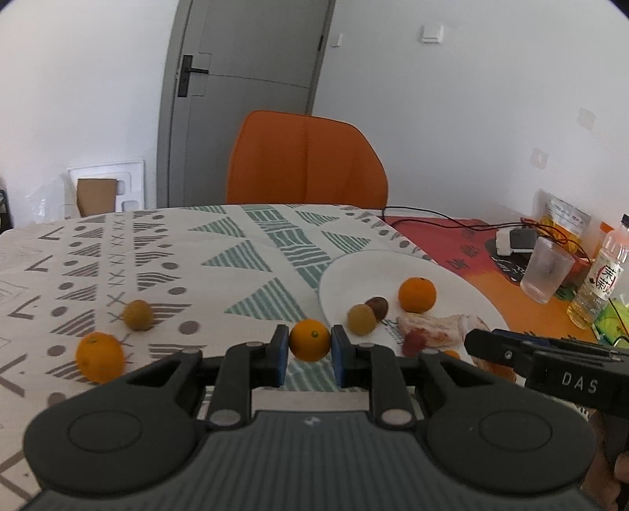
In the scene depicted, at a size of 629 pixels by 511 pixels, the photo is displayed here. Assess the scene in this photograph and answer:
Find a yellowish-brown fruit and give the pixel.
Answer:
(138, 315)

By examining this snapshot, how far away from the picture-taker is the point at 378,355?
95 millimetres

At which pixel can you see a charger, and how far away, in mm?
(515, 241), 530 mm

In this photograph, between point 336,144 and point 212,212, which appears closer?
point 212,212

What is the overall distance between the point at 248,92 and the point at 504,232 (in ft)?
4.74

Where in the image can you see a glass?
(545, 271)

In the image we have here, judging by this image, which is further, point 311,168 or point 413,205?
point 413,205

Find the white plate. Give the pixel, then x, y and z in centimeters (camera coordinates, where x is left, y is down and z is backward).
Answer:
(464, 291), at (-18.0, 3.4, -31.2)

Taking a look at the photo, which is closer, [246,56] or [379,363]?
[379,363]

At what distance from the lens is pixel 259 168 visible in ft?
2.19

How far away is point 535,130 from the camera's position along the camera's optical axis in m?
0.58

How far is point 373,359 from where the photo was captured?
93mm

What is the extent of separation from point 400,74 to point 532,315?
3.500ft

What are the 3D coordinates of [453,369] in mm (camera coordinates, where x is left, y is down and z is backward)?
(-46, 35, -83)

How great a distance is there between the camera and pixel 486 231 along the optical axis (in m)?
0.68

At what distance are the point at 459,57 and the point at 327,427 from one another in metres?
1.14

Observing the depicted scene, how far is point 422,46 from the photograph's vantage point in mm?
860

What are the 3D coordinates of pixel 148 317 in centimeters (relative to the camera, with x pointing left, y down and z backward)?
(13.6, 4.5, -21.4)

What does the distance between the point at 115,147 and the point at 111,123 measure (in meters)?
0.14

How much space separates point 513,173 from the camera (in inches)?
26.99

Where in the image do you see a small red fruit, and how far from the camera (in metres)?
[413,341], 0.240 metres

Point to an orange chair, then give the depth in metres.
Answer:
[305,161], 0.781 metres

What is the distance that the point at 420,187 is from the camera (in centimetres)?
102.7
